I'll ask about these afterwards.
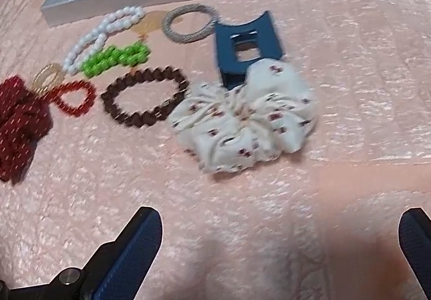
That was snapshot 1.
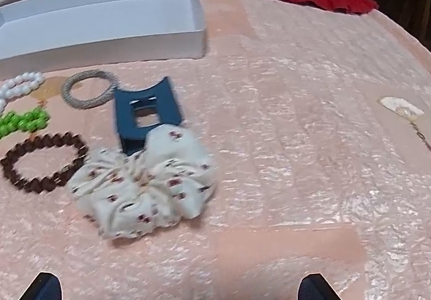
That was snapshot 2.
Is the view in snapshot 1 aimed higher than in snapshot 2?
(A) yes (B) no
(B)
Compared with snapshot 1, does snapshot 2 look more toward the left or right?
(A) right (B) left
(A)
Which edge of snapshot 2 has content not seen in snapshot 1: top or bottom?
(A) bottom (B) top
(B)
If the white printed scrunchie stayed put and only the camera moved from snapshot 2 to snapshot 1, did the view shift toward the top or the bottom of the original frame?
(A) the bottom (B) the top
(A)
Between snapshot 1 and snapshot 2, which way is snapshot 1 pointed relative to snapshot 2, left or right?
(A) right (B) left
(B)
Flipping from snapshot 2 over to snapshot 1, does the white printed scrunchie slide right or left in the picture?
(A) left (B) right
(B)
